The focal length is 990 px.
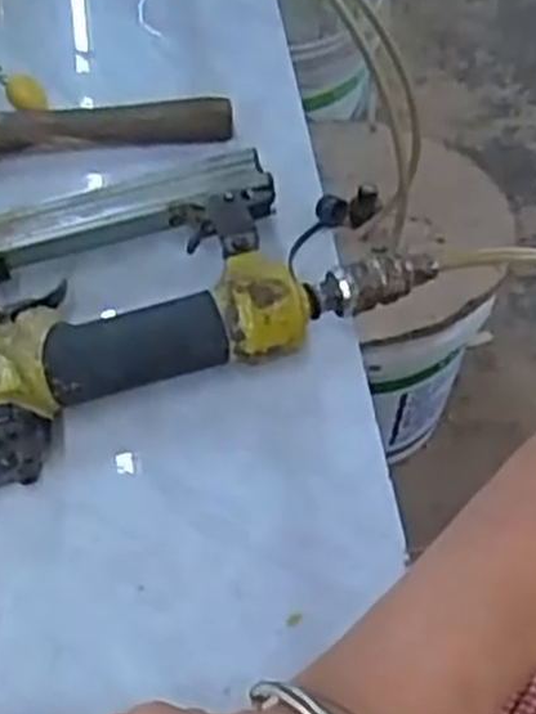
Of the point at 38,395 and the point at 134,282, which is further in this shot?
the point at 134,282

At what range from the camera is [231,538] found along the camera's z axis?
40.2cm

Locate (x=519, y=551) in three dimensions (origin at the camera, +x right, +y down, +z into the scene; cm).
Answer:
(7.1, 5.5, 27.9)

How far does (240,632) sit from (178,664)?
0.027 meters

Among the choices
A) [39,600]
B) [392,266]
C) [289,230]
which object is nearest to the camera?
[39,600]

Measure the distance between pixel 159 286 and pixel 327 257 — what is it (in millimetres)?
84

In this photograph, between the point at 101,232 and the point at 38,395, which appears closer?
the point at 38,395

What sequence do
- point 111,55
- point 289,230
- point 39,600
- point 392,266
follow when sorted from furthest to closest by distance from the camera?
point 111,55, point 289,230, point 392,266, point 39,600

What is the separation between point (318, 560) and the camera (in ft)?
1.295

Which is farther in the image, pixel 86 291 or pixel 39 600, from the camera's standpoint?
pixel 86 291

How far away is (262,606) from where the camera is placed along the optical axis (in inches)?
15.03

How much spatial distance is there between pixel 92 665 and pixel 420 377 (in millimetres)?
732

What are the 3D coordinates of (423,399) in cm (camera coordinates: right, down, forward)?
(17.1, 4.9, 110.6)

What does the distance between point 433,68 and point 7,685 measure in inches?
57.73

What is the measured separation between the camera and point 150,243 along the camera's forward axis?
488 millimetres

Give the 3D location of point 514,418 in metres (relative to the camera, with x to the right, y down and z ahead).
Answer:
(0.305, 0.079, 1.247)

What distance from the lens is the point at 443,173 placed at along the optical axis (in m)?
1.071

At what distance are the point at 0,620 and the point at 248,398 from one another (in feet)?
0.477

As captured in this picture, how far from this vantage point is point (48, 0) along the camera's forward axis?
621 millimetres

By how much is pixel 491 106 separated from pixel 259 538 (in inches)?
53.74

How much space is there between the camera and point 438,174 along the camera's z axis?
3.501ft

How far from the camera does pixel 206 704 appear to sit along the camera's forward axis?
1.172 ft

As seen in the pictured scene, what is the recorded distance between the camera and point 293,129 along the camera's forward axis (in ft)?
1.807
